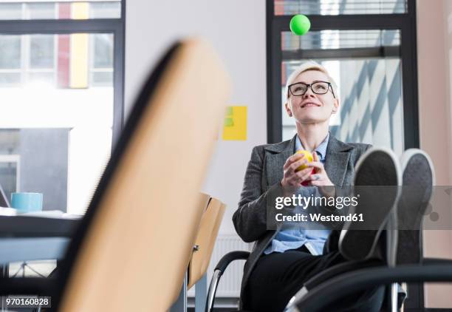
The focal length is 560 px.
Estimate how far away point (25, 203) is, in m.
1.93
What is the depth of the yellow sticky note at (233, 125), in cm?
420.7
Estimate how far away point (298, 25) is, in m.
4.02
